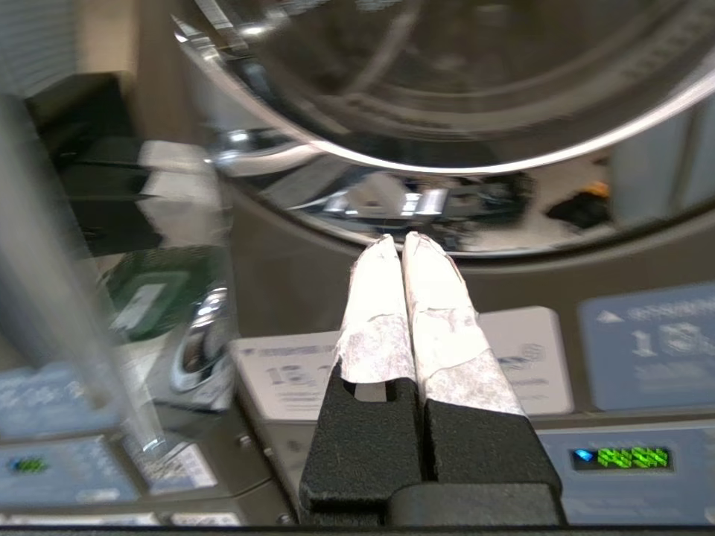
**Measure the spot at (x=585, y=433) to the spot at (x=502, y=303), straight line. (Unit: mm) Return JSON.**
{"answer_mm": 131}

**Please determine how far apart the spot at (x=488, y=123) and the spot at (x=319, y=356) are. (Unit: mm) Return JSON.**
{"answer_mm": 239}

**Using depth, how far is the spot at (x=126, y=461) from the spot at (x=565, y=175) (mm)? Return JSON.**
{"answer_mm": 603}

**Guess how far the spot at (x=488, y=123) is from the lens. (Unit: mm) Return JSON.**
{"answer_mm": 298}

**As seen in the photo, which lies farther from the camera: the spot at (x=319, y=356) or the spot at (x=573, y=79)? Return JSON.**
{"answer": "spot at (x=319, y=356)"}

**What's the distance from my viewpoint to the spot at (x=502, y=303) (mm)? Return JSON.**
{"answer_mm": 347}

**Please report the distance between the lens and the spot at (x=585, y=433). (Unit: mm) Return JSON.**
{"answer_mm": 376}

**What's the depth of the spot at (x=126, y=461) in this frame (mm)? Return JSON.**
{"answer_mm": 607}

